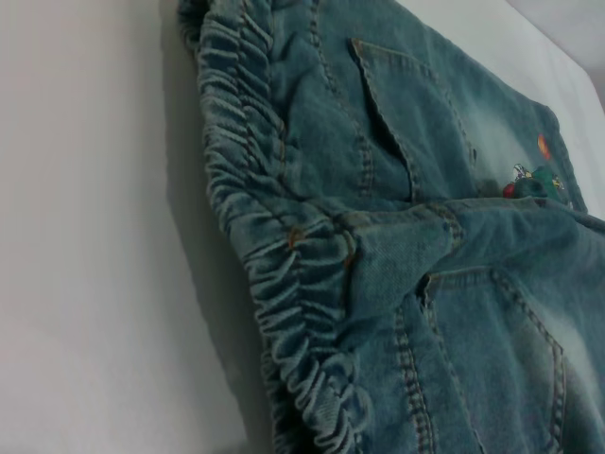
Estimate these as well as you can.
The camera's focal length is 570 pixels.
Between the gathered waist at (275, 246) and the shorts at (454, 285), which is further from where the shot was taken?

the shorts

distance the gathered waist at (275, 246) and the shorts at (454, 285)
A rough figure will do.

approx. 15 centimeters

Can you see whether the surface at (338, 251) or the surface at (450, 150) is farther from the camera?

the surface at (450, 150)

